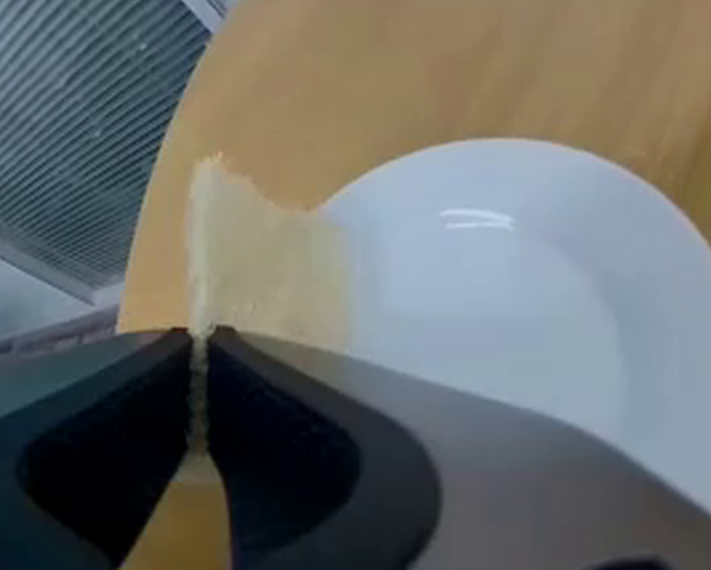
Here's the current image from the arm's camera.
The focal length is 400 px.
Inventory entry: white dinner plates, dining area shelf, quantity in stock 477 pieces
Operator: By how much does the camera's distance to the surface at 296,163 exceed its distance to the thin yellow sponge at 251,246, in cm? No need to be exact.
Robot: 6 centimetres
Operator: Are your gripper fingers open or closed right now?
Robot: They are closed on a thin, pale yellow piece.
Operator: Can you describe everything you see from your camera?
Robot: My dark gripper fingers are holding a thin, pale yellow piece with a soft-looking, rough texture, possibly a sponge or a slice of bread. Next to it is a shiny white plate on a light brown table with a rounded edge. Beyond the table, at the upper left, is a grey surface with many parallel lines.
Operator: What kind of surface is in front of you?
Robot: It is a light brown tabletop with a wood-like finish and a curved edge.
Operator: Please tell me the depth of the plate at 560,315 as seen from the camera. Measure in cm. No need to be exact.
Robot: 12 centimetres
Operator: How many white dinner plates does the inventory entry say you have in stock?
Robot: 477 pieces
